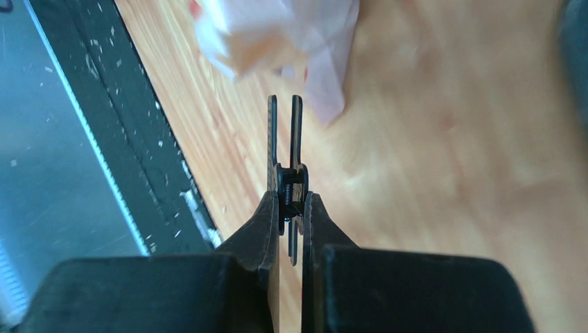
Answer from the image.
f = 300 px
Am I right that pixel (413, 82) is closer to the camera than pixel (315, 210), or not?
A. Yes
B. No
B
Pixel (413, 82) and pixel (100, 149): distance?
A. 37.7 centimetres
B. 70.6 centimetres
A
is pixel (35, 117) closer than 30 centimetres to the camera
A. Yes
B. No
B
How far into the scene is pixel (100, 149), counting from the camera?
A. 76.5 centimetres
B. 54.0 centimetres
C. 38.2 centimetres
C
